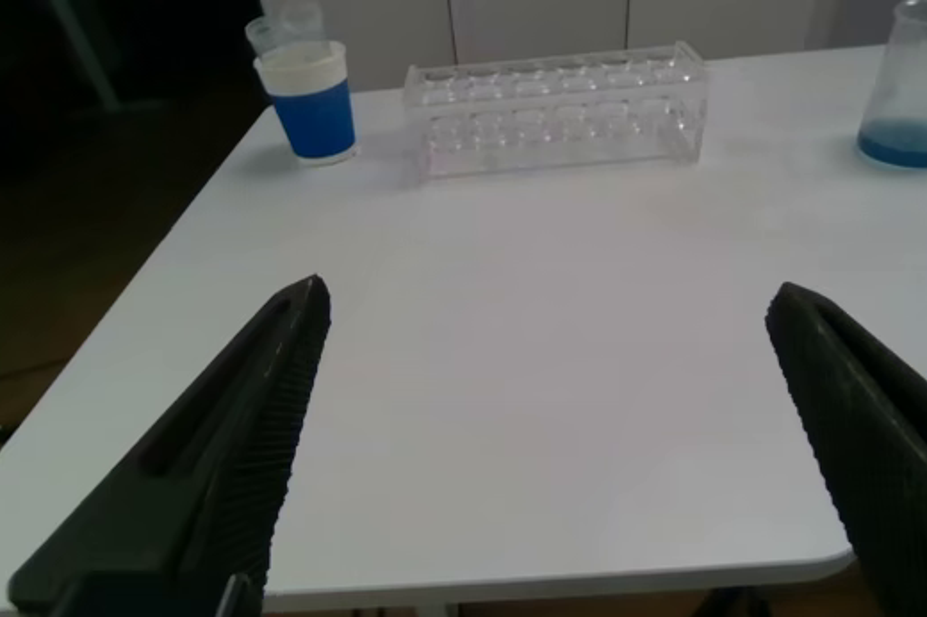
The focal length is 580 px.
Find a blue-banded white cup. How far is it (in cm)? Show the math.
Position in the image: (300, 70)
Edges: (298, 43), (312, 162)
Apparent span = sqrt((312 - 298)**2 + (162 - 43)**2) = 120 px
True span ~ 10.0 cm
Depth = focal length * true span / apparent span = 580 * 10.0 / 120 = 48.3 cm
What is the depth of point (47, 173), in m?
2.491
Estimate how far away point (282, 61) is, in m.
0.473
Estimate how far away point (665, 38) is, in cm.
125.5
